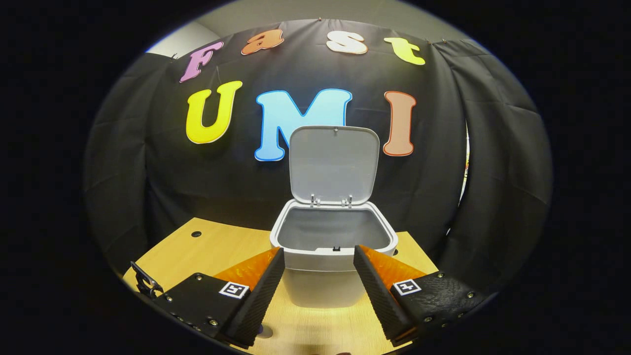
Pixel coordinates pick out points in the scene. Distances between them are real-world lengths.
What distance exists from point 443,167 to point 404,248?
428 millimetres

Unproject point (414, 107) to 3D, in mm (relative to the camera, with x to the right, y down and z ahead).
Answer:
(399, -340, 474)

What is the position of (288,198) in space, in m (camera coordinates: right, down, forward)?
(-0.104, 0.073, 0.581)

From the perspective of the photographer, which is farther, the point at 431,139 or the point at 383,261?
the point at 431,139

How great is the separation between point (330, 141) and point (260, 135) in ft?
1.049

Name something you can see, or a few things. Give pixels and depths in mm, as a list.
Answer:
- garbage bin [333, 266]: 196 mm

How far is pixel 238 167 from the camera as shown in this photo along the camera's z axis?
21.67 inches

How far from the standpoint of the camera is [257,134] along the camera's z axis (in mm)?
513

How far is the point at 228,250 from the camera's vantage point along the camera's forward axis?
47.9 cm

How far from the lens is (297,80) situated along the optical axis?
45.9cm

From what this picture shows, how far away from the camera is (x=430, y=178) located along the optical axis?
0.550 metres

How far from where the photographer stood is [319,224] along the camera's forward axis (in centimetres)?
39.2

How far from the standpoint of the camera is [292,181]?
35.4cm

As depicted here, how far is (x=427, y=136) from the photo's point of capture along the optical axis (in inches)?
19.99

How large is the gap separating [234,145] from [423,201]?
0.833 metres

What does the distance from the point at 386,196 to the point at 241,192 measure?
1.927 ft

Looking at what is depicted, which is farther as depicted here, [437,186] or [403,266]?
[437,186]

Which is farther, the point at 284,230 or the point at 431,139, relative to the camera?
the point at 431,139
